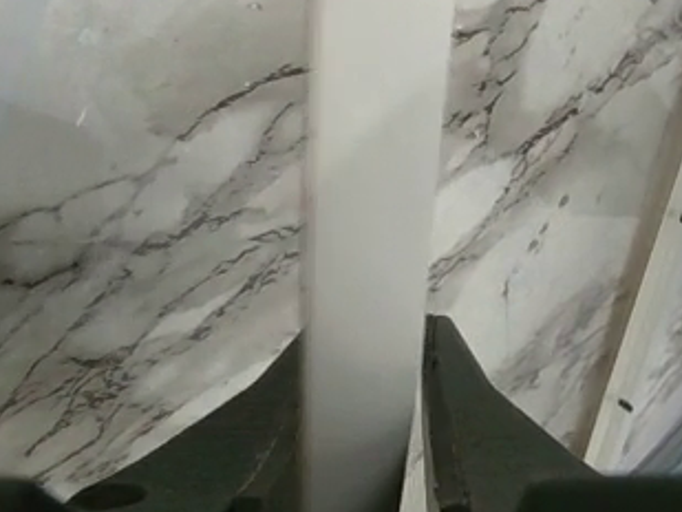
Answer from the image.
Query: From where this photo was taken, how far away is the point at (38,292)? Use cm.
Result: 14.7 cm
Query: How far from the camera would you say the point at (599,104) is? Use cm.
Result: 27.2 cm
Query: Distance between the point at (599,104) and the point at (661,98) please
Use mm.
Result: 51 mm
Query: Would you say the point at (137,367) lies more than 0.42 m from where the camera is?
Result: no
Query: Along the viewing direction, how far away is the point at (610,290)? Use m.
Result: 0.361 m
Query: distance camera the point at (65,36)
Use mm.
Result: 129 mm
